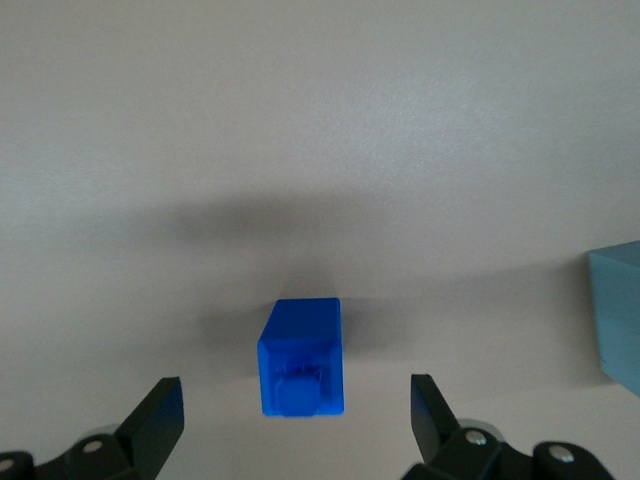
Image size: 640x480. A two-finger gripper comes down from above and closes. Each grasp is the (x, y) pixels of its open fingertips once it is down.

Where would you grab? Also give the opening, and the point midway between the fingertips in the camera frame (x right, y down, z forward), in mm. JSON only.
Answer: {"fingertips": [[244, 358], [360, 358]], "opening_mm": 65, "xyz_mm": [-12, 66, 216]}

